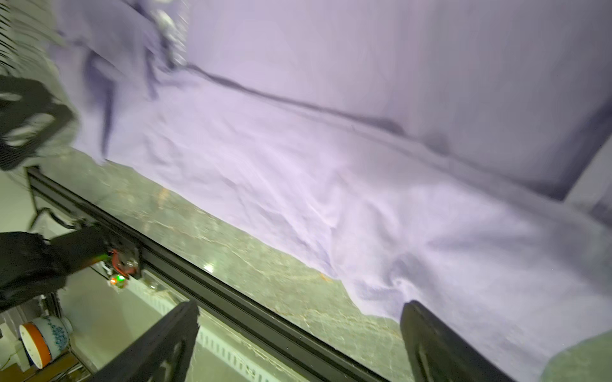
State the distance between the gripper fingertips and the fabric seen at (419, 227). Measure in centimetres. Just the number.
13
